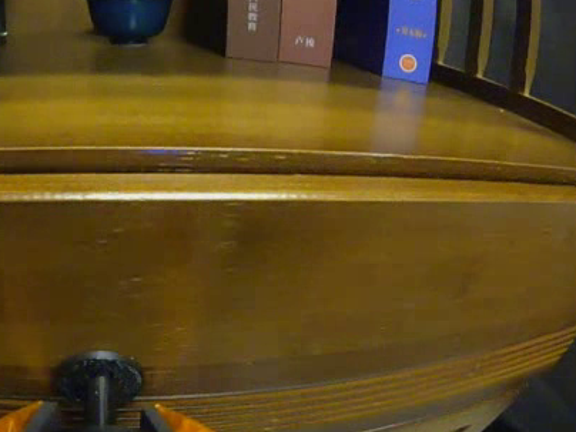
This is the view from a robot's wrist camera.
In this image, the depth of the spot at (415, 324) is roughly 15.4cm.
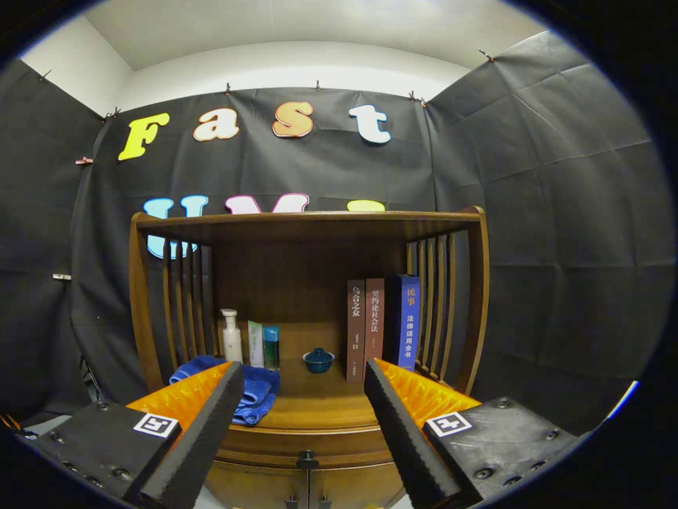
In this image, the depth of the countertop near (316, 409) is roughly 38.7cm.
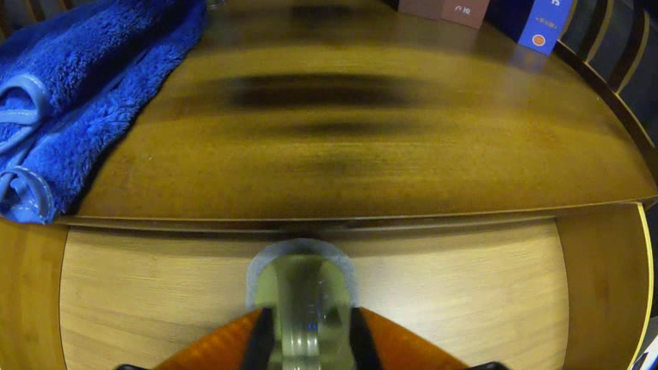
In this image, the depth of the tabletop near (359, 147) is roughly 10.1cm.
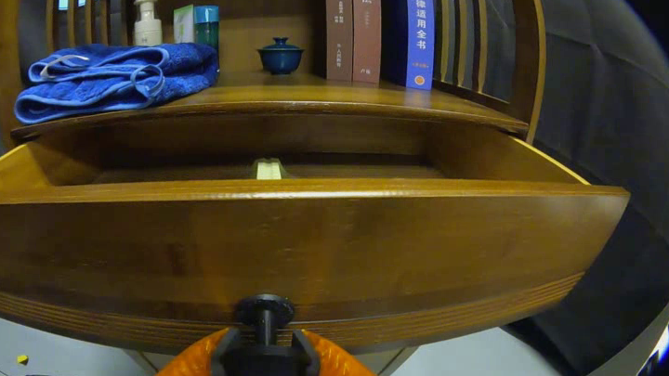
In this image, the depth of the drawer near (22, 167) is roughly 17.4cm.
